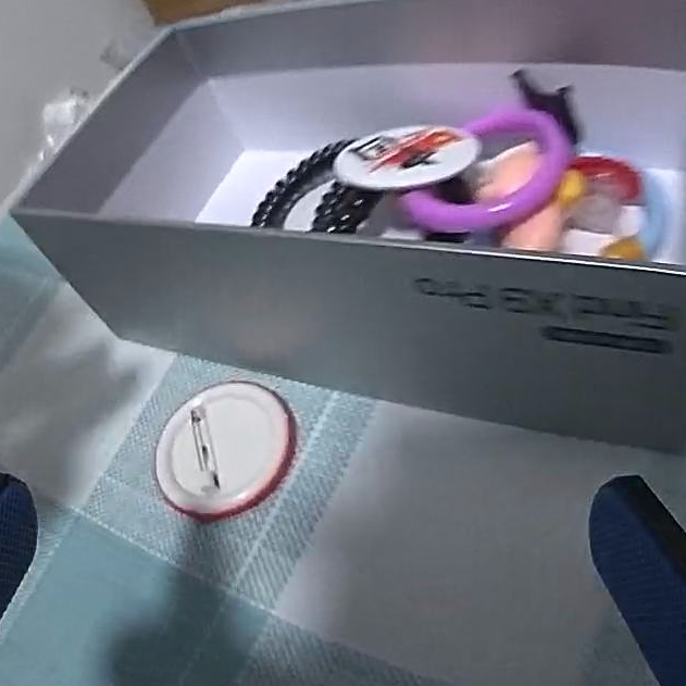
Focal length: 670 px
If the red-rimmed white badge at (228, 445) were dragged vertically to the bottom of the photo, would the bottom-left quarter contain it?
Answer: yes
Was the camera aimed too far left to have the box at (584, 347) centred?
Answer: yes
